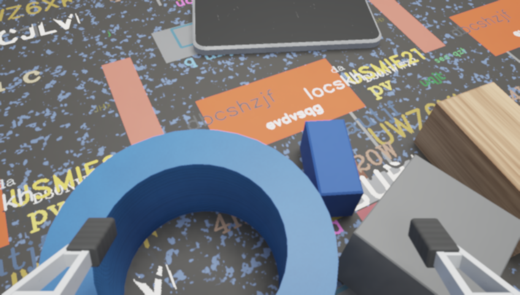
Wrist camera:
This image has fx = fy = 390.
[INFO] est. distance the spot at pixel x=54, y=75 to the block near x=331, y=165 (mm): 202
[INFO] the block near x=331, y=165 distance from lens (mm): 202
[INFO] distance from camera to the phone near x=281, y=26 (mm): 298
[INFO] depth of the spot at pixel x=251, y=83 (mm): 273
